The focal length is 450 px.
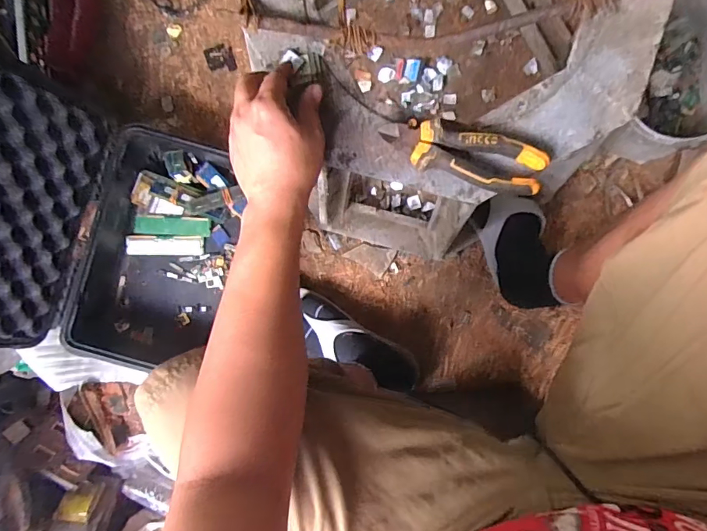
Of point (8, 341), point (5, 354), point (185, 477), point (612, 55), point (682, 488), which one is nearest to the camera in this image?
point (185, 477)

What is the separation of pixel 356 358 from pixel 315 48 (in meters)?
0.457

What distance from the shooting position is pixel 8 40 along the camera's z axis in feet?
2.574

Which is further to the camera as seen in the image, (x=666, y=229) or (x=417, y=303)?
(x=417, y=303)

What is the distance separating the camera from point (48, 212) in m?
0.647

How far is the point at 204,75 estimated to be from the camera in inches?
31.65

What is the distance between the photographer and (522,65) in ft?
2.559

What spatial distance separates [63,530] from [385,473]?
71.0 cm

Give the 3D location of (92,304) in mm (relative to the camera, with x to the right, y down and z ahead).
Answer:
(-426, 65, 727)

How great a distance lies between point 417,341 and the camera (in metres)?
0.810

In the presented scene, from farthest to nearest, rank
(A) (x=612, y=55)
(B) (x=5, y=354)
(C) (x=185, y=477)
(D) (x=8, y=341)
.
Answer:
(B) (x=5, y=354) → (D) (x=8, y=341) → (A) (x=612, y=55) → (C) (x=185, y=477)

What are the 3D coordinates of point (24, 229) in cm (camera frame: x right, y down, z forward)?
(-45.6, -4.9, 61.9)

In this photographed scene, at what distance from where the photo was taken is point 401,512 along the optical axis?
370 millimetres

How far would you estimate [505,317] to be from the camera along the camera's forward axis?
794 millimetres

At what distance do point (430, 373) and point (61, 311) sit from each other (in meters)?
0.610

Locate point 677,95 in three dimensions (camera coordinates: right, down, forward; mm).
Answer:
(502, -263, 724)

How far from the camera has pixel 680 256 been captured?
0.345 metres

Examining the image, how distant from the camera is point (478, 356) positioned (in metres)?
0.802

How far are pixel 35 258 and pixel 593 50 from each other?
732mm

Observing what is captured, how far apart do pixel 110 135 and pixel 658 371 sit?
761 millimetres

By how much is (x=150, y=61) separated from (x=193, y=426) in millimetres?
729

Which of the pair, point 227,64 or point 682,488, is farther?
point 227,64

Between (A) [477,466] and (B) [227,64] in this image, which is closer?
(A) [477,466]
